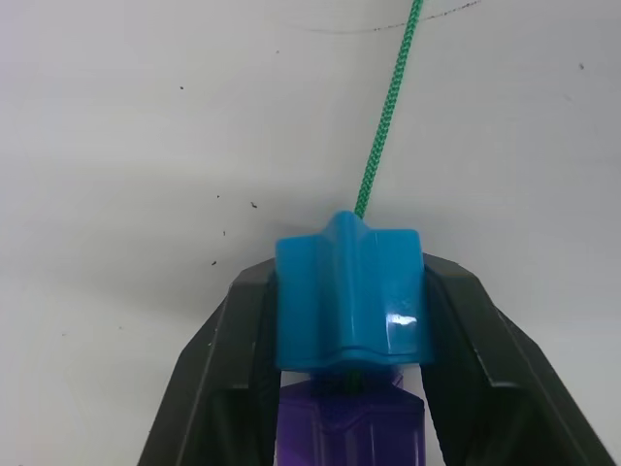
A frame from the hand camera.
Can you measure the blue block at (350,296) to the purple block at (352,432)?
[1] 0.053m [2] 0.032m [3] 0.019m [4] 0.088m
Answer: 2
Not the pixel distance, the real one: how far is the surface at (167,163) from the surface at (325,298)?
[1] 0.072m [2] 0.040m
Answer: 1
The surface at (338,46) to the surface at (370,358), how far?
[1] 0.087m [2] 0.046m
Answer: 1
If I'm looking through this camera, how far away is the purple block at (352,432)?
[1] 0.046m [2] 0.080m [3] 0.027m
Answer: 2
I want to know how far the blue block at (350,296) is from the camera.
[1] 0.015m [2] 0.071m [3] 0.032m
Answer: 2
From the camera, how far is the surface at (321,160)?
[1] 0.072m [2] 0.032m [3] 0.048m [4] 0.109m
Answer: 4
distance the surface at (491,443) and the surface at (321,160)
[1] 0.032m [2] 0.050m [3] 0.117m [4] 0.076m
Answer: 4
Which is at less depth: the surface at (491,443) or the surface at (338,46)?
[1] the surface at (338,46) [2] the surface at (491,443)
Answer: 2
